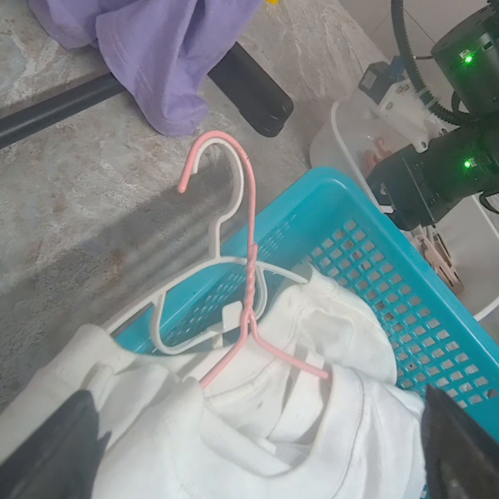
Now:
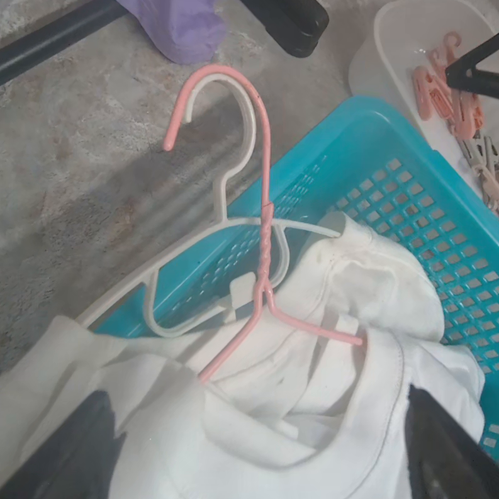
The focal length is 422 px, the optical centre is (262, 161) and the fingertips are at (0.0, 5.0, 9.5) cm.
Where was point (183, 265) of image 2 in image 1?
[182, 293]
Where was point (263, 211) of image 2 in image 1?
[249, 251]
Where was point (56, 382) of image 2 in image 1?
[83, 379]
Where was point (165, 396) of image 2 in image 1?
[172, 396]
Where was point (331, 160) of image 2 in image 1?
[299, 219]
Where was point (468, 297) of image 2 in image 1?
[416, 344]
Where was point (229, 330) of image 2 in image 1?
[218, 353]
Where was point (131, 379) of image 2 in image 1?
[141, 383]
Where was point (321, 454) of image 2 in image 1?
[295, 470]
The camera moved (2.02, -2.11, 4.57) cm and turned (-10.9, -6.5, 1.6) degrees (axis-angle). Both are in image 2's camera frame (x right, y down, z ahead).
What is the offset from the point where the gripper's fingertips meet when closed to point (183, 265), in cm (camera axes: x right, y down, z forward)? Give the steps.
Same point in image 1: (182, 293)
Lens distortion: small
Corrected for the turn = (182, 293) rotated by (10.9, 6.5, -1.6) degrees = (235, 209)
Disparity in y = 209 - 265 = -56 px
Pixels from centre = 209 - 161 = 48 px
Depth = (focal length * move down - pixels from centre * move ahead) / disparity = (422 * (-2.11) - 48 * 4.57) / (-56) = (-890.42 - 219.36) / (-56) = -1109.78 / (-56) = 19.8 cm
Right of the camera ≈ -3.7 cm
Down from the camera ≈ 4.5 cm
From the fingertips = (right, down, depth) - fingertips = (-3.7, 4.5, 19.8) - (0.0, 5.0, 9.5) = (-3.7, -0.5, 10.3) cm
If I closed now, would that point be between the fingertips? no
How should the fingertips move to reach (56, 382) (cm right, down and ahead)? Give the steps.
Same point in image 1: (83, 379)
Lens distortion: small
Corrected for the turn = (83, 379) rotated by (10.9, 6.5, -1.6) degrees = (152, 283)
Disparity in y = 283 - 382 = -99 px
Pixels from centre = 283 - 161 = 122 px
Depth = (focal length * move down - pixels from centre * move ahead) / disparity = (422 * (-2.11) - 122 * 4.57) / (-99) = (-890.42 - 557.54) / (-99) = -1447.96 / (-99) = 14.6 cm
Right of the camera ≈ -7.1 cm
Down from the camera ≈ 7.1 cm
From the fingertips = (right, down, depth) - fingertips = (-7.1, 7.1, 14.6) - (0.0, 5.0, 9.5) = (-7.1, 2.1, 5.1) cm
If I closed now, would that point be between the fingertips? no
